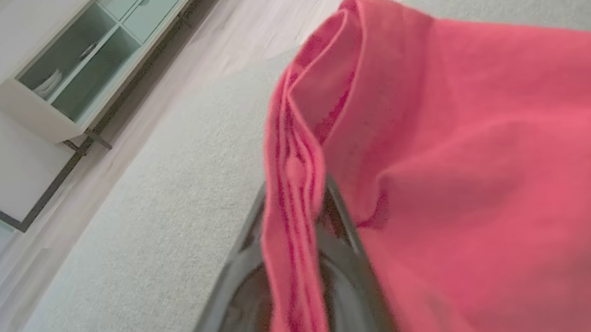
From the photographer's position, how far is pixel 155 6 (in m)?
2.154

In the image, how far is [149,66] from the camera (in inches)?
97.41

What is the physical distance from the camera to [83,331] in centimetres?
33.2

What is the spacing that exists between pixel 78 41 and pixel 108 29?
0.152 metres

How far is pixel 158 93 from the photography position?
2031mm

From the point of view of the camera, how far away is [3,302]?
5.138 ft

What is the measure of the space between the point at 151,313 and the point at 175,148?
209 mm

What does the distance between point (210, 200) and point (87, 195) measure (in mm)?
1635

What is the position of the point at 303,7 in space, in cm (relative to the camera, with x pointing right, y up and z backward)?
(3.0, 59.1, -154.5)

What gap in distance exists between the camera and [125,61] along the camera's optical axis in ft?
6.841

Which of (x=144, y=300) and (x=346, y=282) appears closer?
(x=346, y=282)

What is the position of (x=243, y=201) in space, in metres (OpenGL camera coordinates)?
(-0.035, -0.024, -0.288)

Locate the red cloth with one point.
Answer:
(559, 170)

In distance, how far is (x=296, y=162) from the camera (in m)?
0.095

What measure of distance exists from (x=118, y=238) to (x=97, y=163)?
1.701 m

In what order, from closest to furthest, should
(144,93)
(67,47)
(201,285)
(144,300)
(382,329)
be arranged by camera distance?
1. (382,329)
2. (201,285)
3. (144,300)
4. (67,47)
5. (144,93)

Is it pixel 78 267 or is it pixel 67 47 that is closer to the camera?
pixel 78 267

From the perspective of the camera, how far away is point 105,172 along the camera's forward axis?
69.70 inches
